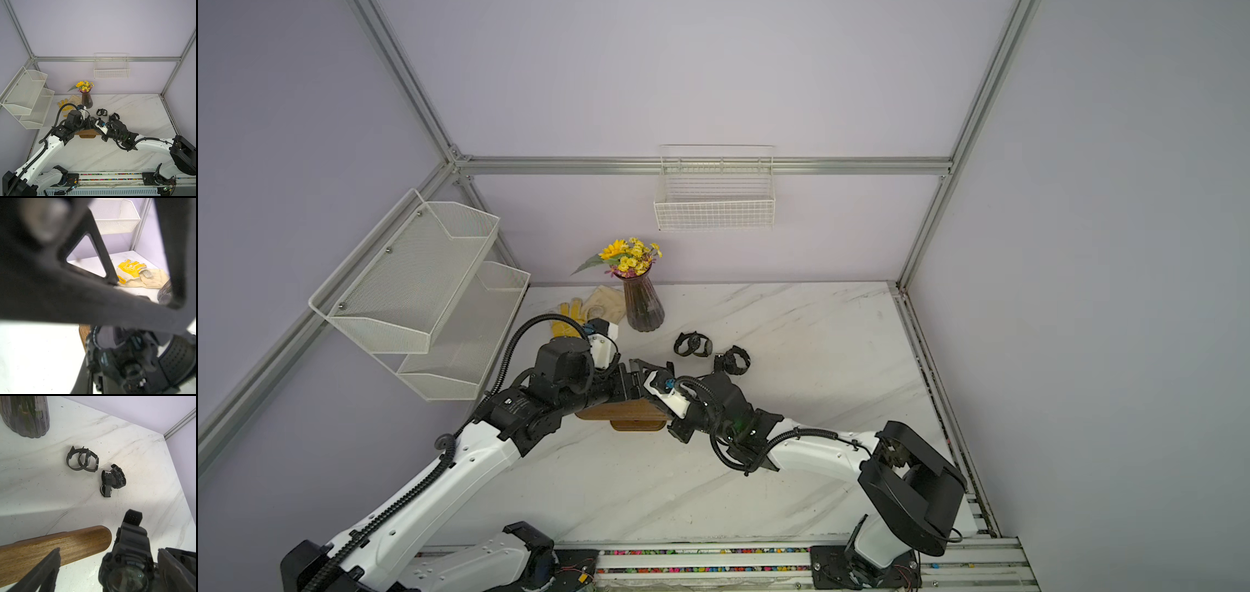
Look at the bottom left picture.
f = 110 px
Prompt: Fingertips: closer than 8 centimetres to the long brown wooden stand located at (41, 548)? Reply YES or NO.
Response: NO.

